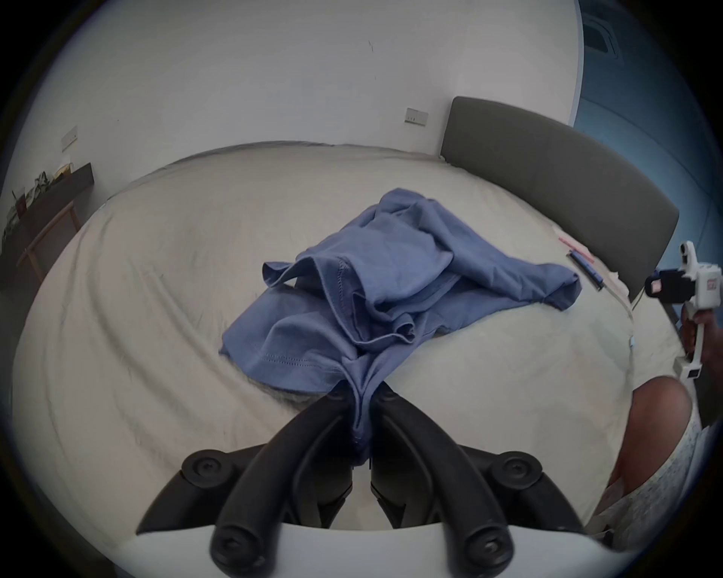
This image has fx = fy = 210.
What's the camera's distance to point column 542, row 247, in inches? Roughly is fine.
17 in

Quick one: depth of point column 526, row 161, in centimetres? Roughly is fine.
74 cm

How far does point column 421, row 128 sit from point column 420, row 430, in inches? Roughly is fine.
62 in

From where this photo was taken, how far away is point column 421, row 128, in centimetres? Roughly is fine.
112 cm

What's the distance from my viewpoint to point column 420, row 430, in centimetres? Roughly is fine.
6 cm

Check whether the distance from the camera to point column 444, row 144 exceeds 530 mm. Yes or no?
Yes

